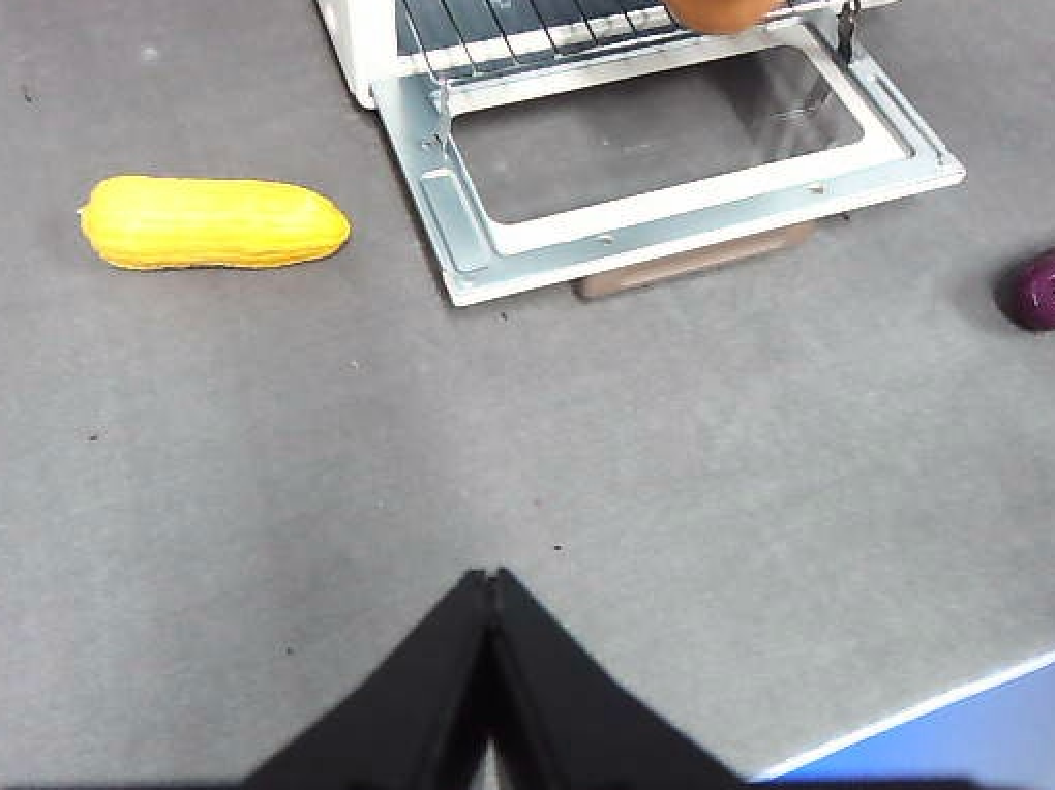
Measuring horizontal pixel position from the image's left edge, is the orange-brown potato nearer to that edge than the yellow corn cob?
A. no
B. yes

A

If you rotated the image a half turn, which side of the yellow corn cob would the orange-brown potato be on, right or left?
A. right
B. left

B

